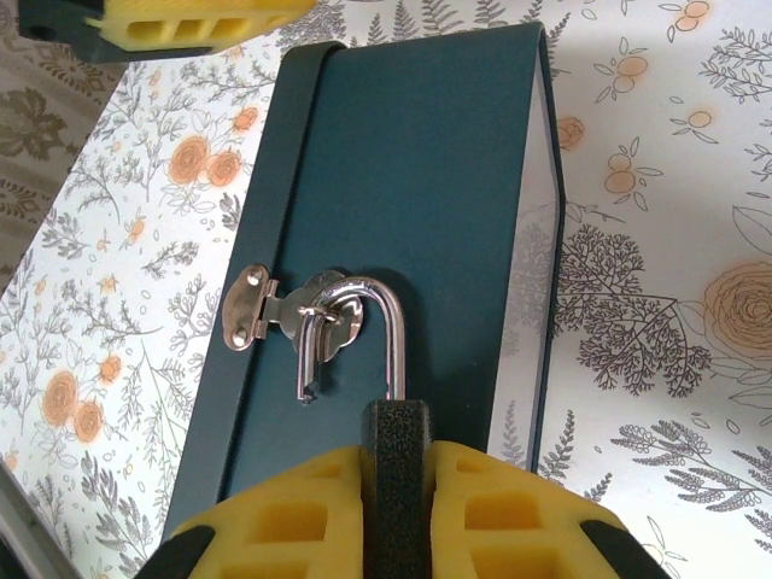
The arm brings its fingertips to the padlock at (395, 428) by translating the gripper zero centimetres left, two centimetres up and one centimetre back.
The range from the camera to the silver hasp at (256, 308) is twelve centimetres.
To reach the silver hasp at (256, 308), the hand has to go left.
